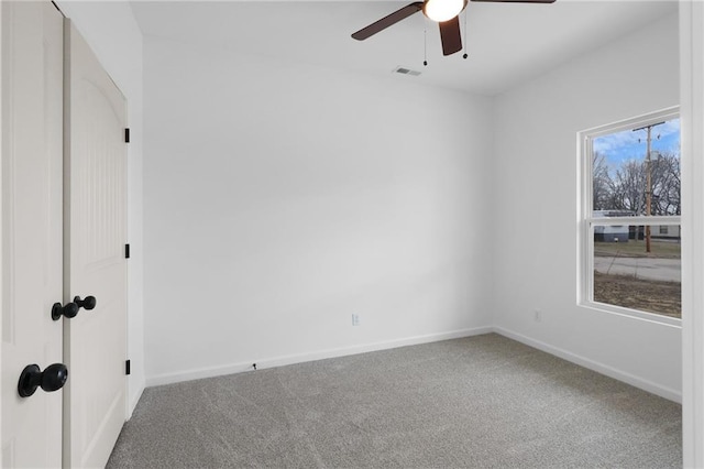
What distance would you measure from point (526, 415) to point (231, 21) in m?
3.51

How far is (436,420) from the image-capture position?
94.6 inches

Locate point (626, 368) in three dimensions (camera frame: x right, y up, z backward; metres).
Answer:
(2.24, -1.09, -2.96)

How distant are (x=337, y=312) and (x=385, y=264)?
70cm

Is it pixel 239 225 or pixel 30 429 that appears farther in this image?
pixel 239 225

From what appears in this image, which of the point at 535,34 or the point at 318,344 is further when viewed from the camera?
the point at 318,344

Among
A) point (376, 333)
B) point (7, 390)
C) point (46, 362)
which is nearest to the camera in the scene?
point (7, 390)

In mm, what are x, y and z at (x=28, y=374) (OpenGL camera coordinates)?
(-727, -315, -814)

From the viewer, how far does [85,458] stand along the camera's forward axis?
163 centimetres

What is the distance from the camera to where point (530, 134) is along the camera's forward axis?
3.82 metres

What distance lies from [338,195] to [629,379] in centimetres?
290

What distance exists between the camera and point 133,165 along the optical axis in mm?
2555

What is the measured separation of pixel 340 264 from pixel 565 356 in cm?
231

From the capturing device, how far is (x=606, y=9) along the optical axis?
2.59 meters

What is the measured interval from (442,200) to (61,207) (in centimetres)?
341

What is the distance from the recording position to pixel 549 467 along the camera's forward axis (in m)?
1.94

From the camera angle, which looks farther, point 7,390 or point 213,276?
point 213,276

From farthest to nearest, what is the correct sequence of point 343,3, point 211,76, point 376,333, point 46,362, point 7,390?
point 376,333
point 211,76
point 343,3
point 46,362
point 7,390

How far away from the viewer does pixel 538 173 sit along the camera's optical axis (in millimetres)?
3740

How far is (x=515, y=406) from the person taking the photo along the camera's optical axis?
2.57m

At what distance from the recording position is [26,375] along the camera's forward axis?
812 mm

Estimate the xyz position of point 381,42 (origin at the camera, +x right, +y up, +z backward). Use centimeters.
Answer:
(25, 162, -305)

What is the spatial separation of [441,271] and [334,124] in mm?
1957
